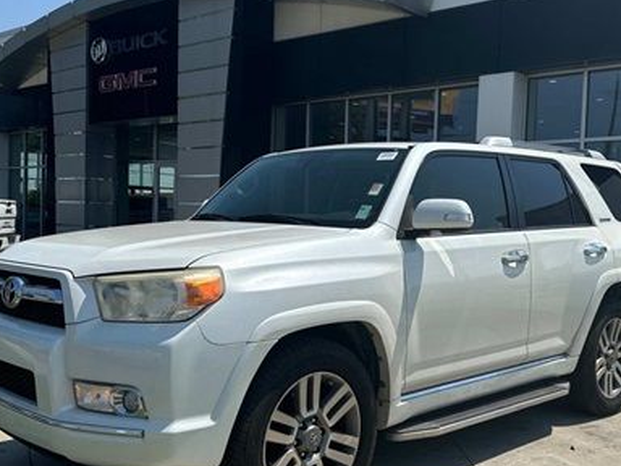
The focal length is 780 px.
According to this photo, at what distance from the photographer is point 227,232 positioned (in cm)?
394

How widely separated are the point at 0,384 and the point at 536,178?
3.45 meters

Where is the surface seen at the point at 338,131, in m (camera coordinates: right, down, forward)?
(0.63, -2.22, 17.18)

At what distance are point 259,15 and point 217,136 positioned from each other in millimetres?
2893

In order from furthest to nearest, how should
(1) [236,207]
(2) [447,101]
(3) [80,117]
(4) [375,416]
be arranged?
(3) [80,117], (2) [447,101], (1) [236,207], (4) [375,416]

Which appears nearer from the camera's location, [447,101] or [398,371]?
[398,371]

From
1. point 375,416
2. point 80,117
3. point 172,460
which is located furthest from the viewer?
point 80,117

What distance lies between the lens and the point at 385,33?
15.7 metres

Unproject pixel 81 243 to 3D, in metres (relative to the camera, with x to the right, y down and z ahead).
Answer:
(-1.08, 0.05, 3.72)

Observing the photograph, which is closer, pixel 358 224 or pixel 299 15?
pixel 358 224

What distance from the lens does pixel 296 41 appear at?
1721 centimetres

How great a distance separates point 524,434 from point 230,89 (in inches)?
514

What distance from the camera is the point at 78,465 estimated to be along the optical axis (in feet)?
11.1

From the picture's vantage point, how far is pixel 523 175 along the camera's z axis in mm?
5010

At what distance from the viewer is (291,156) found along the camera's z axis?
196 inches

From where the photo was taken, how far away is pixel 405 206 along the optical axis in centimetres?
406

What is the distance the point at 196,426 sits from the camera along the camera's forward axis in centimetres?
307

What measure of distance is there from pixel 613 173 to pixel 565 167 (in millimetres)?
862

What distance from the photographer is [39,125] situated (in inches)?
1005

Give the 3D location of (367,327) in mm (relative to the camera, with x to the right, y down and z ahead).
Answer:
(277, 455, 3728)

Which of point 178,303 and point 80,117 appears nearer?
point 178,303

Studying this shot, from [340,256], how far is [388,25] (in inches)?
503

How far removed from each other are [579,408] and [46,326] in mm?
3831
